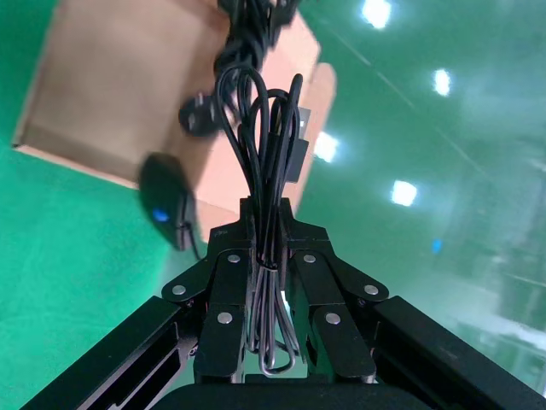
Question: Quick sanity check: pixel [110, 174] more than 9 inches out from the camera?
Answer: Yes.

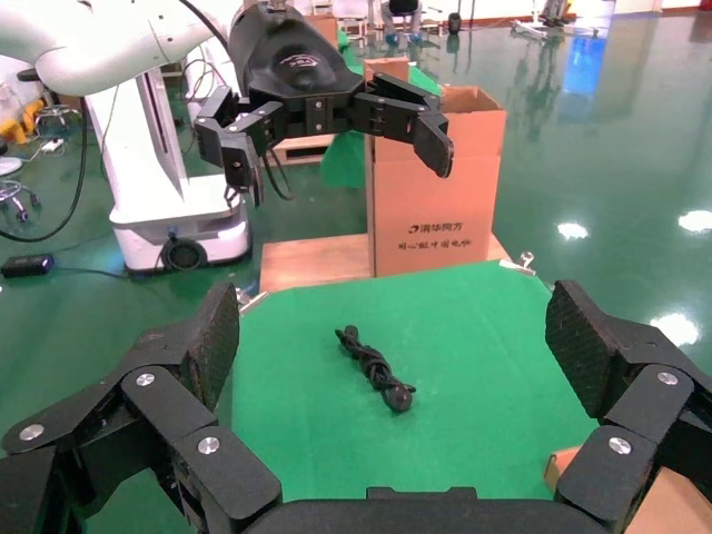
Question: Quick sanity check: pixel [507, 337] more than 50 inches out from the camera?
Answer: No.

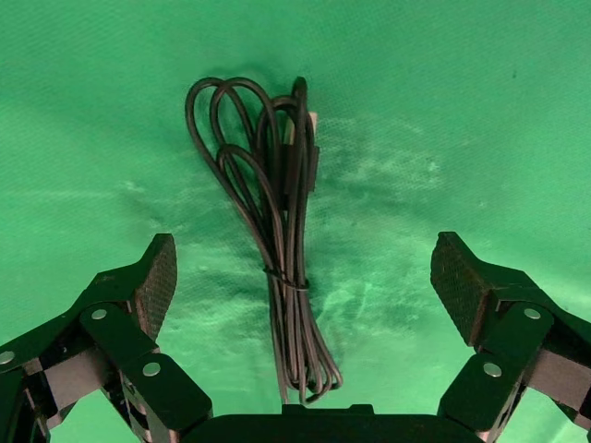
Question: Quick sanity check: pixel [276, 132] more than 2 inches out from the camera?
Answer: Yes.

